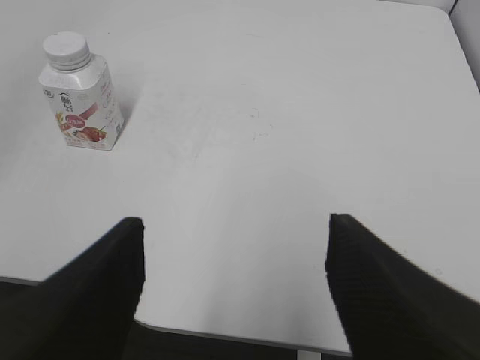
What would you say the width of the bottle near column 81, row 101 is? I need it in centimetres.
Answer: 6.5 centimetres
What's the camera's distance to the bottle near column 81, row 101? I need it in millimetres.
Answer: 374 millimetres
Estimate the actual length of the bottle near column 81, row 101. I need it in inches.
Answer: 5.1 inches
